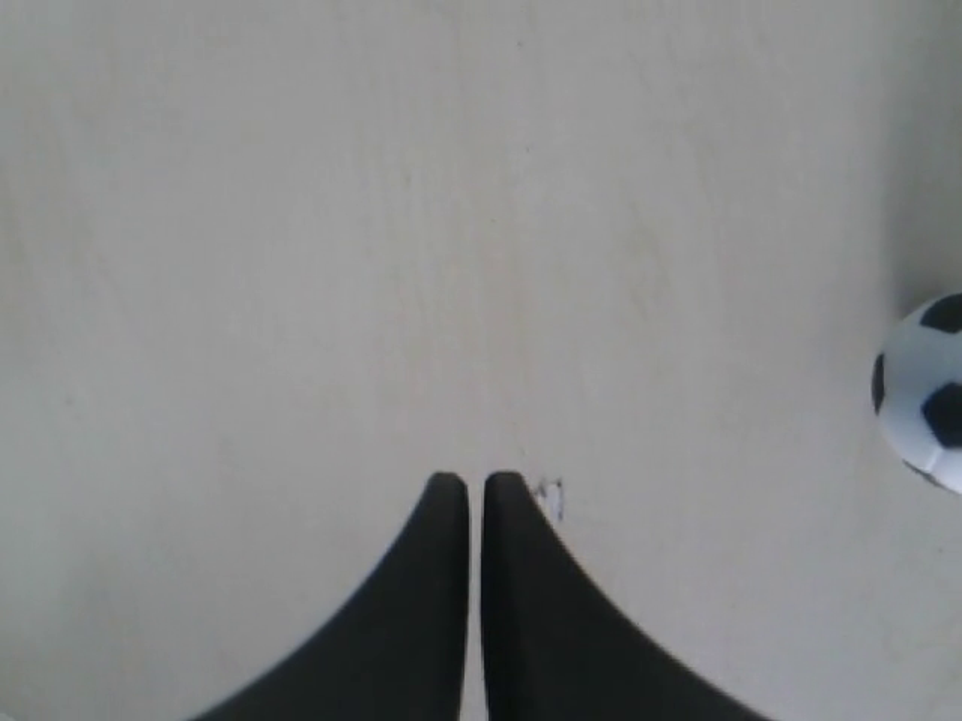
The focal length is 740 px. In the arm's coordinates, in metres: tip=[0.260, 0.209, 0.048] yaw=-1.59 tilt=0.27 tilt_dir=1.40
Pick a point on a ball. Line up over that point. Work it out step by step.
Ball: at (917, 376)
Going straight down, the gripper lands at: (533, 406)
Error right in the picture ≈ 0.066 m
Error up in the picture ≈ 0.026 m
Picture right, in the arm's axes = (cos(yaw), sin(yaw)) = (cos(-1.59), sin(-1.59)) = (-0.019, -1.000)
Picture up, in the arm's axes = (-sin(yaw), cos(yaw)) = (1.000, -0.019)
Move = error right × picture right + error up × picture up = 0.066 × (-0.019, -1.000) + 0.026 × (1.000, -0.019) = (0.025, -0.066) m
Goal = tip + move = (0.260, 0.209) + (0.025, -0.066) = (0.285, 0.143) m
Length of the move = √(0.025² + (-0.066)²) = 0.071 m
Lined up before the move (within 0.02 m)? 0.071 ≥ 0.02, so no
